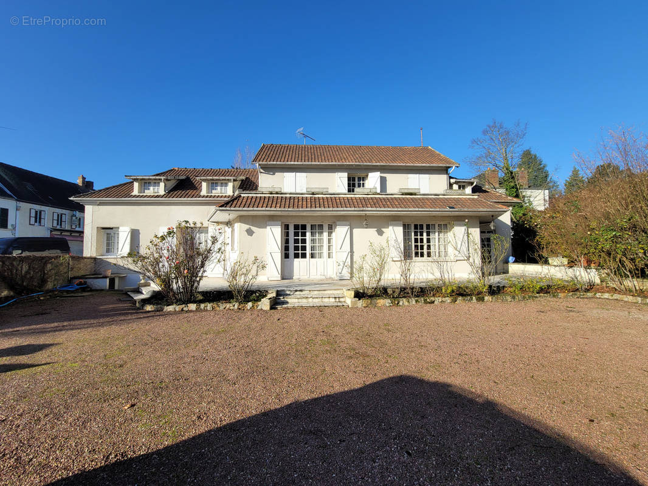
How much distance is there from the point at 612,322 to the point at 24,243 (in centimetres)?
1993

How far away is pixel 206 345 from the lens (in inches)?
177

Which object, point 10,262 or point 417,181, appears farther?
point 417,181

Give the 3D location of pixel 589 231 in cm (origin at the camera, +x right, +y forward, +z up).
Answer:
(794, 842, 35)

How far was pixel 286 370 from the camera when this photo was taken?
143 inches

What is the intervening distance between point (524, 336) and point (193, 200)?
1337 cm

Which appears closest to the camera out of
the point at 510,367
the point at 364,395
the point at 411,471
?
the point at 411,471

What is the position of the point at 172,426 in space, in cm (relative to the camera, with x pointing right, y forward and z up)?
(-132, 246, -160)

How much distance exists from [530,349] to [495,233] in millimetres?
10908

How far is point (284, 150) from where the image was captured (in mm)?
14992

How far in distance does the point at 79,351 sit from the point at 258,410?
339cm

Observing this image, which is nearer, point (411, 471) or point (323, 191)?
point (411, 471)

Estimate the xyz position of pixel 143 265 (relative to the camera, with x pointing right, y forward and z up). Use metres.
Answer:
(-4.64, 7.25, -0.57)

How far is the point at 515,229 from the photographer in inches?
595

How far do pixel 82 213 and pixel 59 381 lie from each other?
109 feet

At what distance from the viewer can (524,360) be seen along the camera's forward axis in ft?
12.6

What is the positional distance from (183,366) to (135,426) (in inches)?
50.5

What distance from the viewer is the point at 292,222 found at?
1065 cm

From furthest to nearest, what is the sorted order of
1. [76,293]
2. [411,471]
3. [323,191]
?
[323,191], [76,293], [411,471]

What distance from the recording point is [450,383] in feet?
10.6

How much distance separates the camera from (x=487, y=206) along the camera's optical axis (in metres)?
11.0

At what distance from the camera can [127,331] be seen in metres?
5.18
